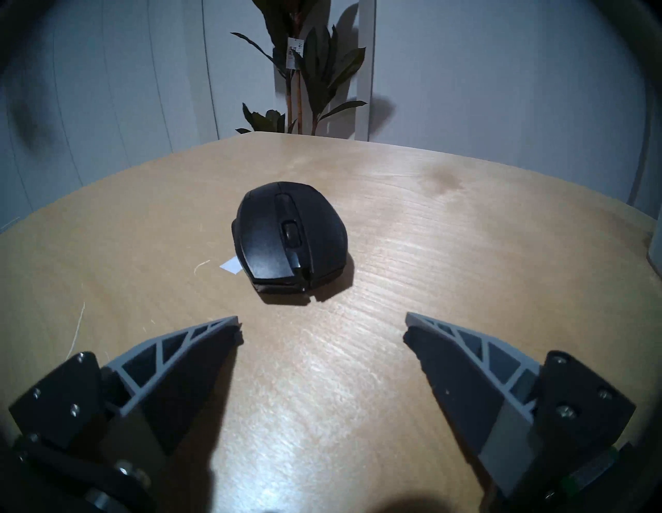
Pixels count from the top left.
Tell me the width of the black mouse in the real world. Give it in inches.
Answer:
2.4
